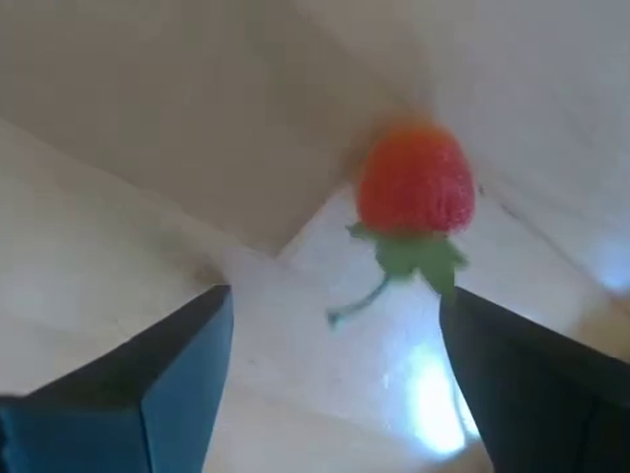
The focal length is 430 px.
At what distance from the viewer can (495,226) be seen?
0.387 ft

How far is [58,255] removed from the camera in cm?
9.7

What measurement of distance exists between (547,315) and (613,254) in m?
0.028

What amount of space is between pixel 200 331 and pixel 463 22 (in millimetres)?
78

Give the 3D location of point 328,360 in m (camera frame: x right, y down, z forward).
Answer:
(0.004, 0.040, 0.137)

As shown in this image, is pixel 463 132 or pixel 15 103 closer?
pixel 15 103

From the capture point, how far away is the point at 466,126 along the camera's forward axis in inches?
3.88

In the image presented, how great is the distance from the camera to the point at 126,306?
0.360 ft

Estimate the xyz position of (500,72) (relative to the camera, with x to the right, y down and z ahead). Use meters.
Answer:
(0.040, -0.035, 0.093)

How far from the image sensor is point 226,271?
0.109 meters

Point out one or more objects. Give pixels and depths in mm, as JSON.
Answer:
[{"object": "red strawberry", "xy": [415, 184], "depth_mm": 92}]

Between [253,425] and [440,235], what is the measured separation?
97mm

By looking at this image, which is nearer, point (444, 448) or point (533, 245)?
point (533, 245)

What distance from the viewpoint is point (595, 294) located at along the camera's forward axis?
0.144 meters

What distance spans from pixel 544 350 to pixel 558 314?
0.084 m

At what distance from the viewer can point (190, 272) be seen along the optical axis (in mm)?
107

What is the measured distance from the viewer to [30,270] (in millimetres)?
98

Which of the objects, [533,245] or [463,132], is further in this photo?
[533,245]
